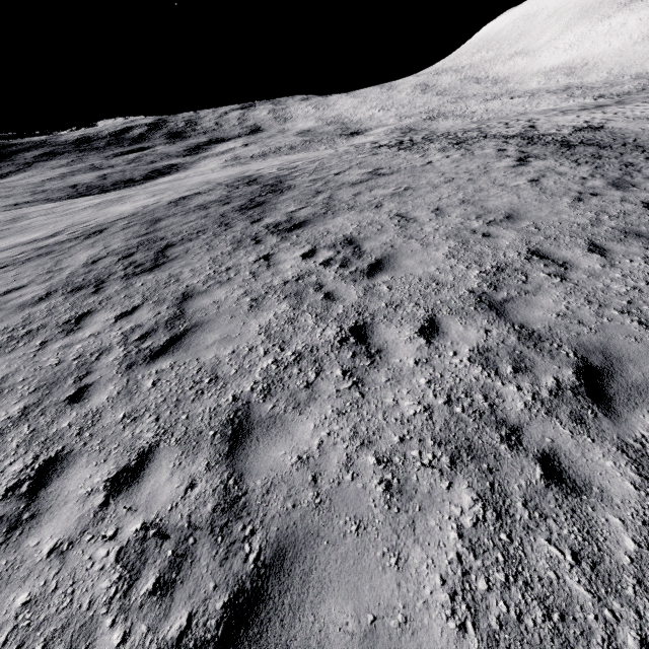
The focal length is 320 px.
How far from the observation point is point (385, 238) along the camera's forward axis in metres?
8.01

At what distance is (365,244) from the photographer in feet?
25.8

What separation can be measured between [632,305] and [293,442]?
506 centimetres

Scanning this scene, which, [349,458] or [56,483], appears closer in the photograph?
[349,458]

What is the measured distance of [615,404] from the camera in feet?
10.9

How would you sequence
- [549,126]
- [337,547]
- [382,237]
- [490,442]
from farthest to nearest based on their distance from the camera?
1. [549,126]
2. [382,237]
3. [490,442]
4. [337,547]

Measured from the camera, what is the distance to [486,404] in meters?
3.53

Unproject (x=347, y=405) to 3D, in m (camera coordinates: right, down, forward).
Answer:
(0.27, 0.94, 3.78)

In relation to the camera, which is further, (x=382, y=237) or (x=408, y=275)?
(x=382, y=237)

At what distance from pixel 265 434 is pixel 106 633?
6.05ft

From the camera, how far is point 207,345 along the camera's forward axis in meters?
5.20

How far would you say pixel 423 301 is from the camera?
5402 millimetres

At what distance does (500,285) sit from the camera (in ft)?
18.0

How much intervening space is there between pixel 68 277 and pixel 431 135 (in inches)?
1250

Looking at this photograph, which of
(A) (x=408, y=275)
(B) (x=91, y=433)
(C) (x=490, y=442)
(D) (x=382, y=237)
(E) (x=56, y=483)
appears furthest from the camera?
(D) (x=382, y=237)

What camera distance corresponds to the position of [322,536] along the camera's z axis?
2656mm

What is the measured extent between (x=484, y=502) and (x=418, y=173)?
46.7 feet

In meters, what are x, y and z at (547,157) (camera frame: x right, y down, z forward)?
(9.17, -6.87, 13.37)

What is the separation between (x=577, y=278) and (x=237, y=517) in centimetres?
608

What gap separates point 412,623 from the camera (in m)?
2.16

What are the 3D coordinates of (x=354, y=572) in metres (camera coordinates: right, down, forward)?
(0.22, 1.86, 2.43)

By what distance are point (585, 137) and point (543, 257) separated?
15645mm

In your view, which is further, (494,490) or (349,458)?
(349,458)
